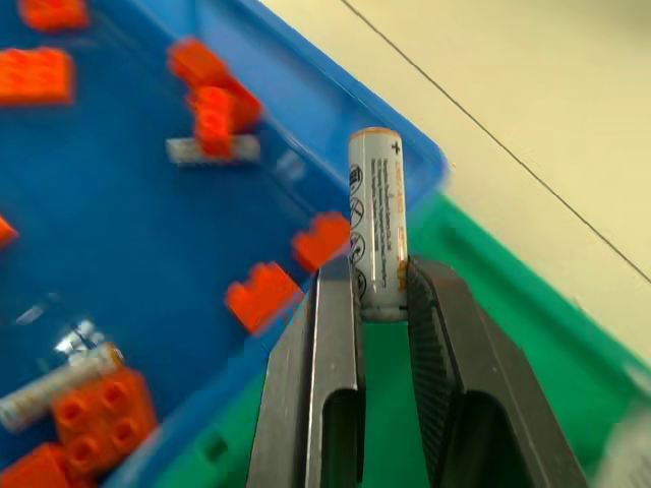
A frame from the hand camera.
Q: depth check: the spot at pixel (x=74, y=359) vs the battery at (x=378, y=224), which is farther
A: The spot at pixel (x=74, y=359) sits farther back.
